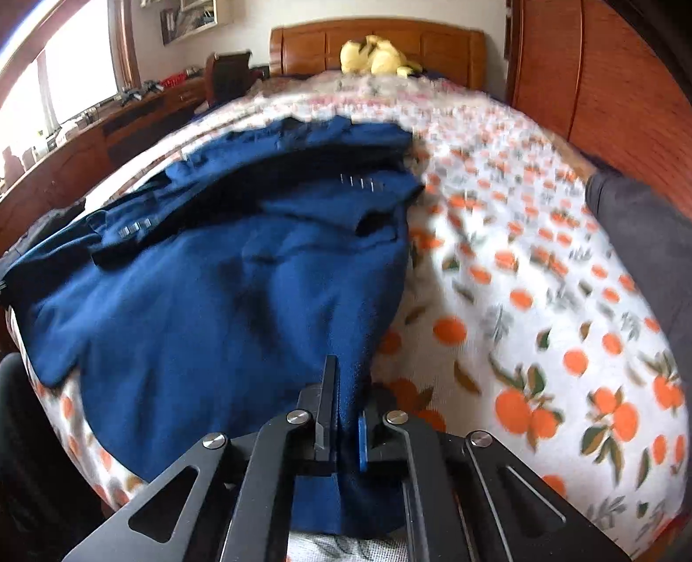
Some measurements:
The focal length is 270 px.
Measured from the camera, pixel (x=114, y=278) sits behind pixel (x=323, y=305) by 3.4 centimetres.
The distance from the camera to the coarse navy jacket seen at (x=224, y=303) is 15.4 centimetres.
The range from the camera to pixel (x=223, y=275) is 17.5 centimetres.
